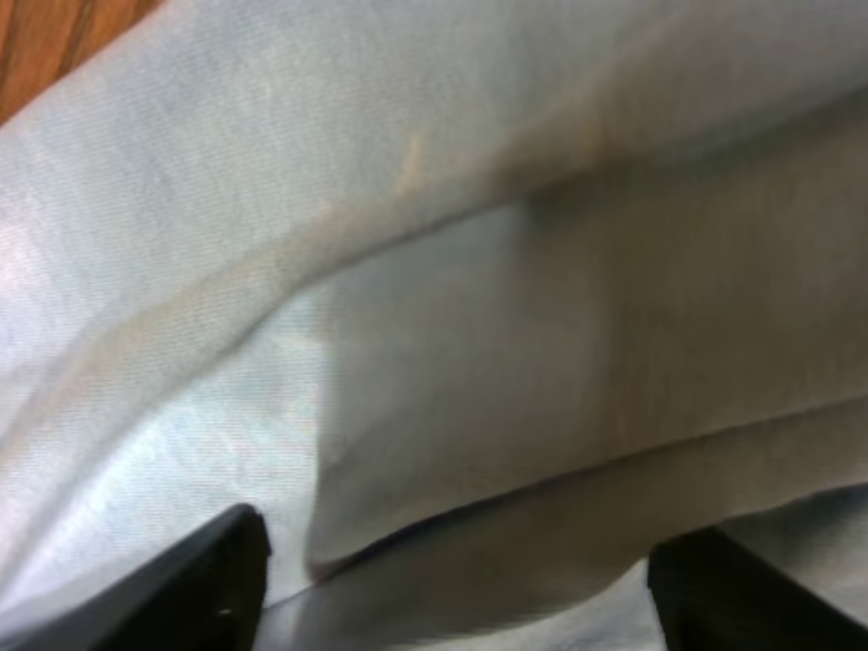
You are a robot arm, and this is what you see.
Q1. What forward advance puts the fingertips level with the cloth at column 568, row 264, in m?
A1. 0.014m

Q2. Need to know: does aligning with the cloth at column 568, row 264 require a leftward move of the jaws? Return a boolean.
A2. false

